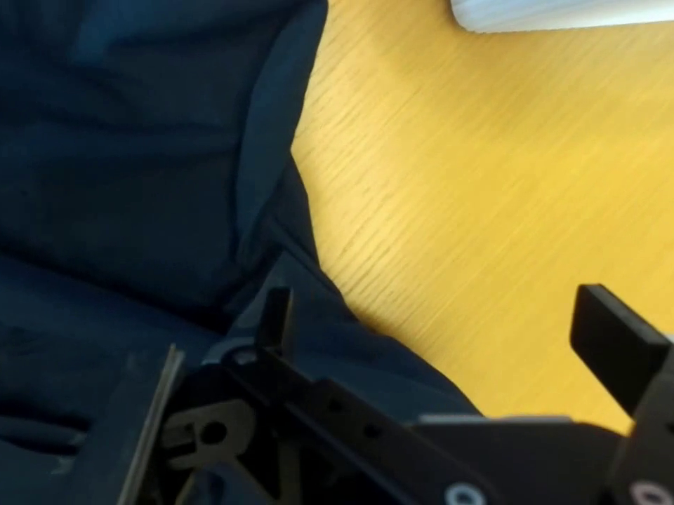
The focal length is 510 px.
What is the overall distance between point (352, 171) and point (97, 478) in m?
0.223

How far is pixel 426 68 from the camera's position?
0.280 metres

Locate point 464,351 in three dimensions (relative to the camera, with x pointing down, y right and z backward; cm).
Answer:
(6.3, 8.1, -32.7)

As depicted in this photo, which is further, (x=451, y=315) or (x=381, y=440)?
(x=451, y=315)

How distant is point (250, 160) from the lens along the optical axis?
25.8 cm

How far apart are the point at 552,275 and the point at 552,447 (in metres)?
0.265

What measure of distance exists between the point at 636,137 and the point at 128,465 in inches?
13.50

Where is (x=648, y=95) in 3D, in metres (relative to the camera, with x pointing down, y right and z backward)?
(-0.098, 0.193, -0.316)

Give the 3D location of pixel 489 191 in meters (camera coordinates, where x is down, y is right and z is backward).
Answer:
(-0.036, 0.091, -0.306)

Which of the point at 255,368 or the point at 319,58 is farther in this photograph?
the point at 319,58

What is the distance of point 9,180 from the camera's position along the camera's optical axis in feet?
0.797

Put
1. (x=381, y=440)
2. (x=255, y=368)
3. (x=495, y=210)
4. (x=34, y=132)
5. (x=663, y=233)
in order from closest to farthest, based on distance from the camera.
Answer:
(x=381, y=440) → (x=255, y=368) → (x=34, y=132) → (x=495, y=210) → (x=663, y=233)

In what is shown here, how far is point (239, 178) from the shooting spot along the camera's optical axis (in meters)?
0.260

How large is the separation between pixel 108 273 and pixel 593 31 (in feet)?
0.990

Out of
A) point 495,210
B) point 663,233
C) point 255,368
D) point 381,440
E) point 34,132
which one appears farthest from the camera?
point 663,233

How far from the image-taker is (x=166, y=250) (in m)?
0.265

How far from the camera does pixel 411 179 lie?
0.292 meters

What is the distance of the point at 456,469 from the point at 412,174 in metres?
0.231

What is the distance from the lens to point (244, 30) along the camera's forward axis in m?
0.251

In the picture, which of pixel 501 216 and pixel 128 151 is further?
pixel 501 216

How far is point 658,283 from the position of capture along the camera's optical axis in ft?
1.150

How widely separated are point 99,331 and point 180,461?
16.8cm

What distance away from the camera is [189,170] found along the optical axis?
26.0 centimetres
